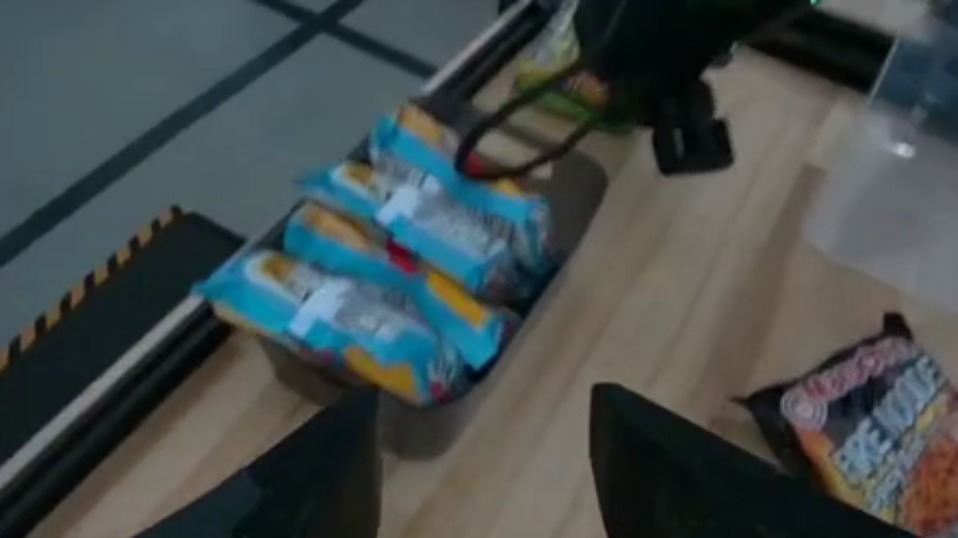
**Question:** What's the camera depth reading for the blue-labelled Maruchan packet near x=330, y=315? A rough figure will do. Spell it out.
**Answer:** twenty-nine centimetres

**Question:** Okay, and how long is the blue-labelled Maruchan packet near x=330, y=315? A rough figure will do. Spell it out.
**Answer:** twelve centimetres

